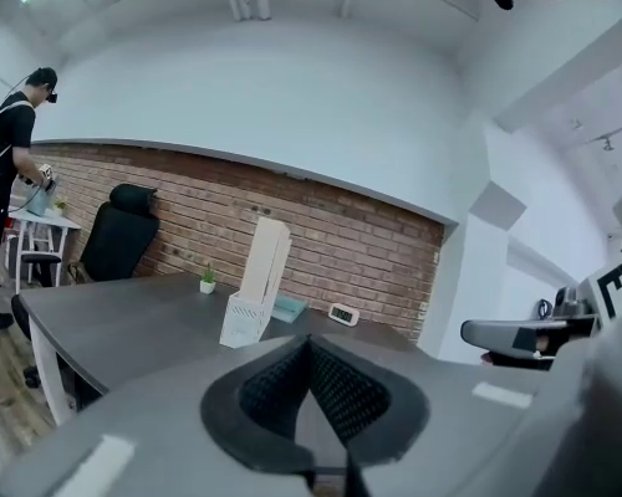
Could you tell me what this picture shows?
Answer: A wide-angle view shows a black gripper over a grey desk with a white file holder, a small potted plant and a digital clock, while a person stands at another table on the left.
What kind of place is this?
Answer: It looks like an office with dark-topped desks beside a partly brick wall.
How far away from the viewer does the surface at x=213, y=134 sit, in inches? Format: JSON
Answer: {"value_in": 33.8}
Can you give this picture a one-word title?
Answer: Workspace
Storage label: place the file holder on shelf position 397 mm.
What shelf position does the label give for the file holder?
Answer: 397 mm
